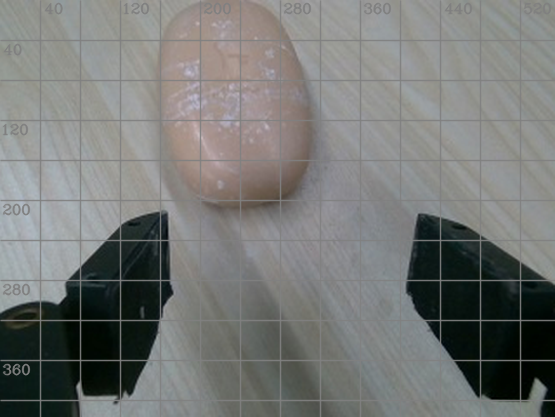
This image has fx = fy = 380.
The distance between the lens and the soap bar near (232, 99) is 13.6 cm.
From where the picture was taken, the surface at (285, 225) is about 15.2 cm away.
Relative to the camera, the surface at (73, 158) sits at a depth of 15.1 cm.
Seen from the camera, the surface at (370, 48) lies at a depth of 18.2 cm.
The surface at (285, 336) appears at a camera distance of 14.0 cm.
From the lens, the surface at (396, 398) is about 13.8 cm away.
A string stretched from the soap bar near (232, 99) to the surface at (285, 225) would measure 5.2 cm.
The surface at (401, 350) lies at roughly 14.3 cm from the camera.
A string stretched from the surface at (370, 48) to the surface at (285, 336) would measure 13.7 cm.
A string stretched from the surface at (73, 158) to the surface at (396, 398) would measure 15.6 cm.
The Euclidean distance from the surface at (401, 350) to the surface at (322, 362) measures 3.1 cm.
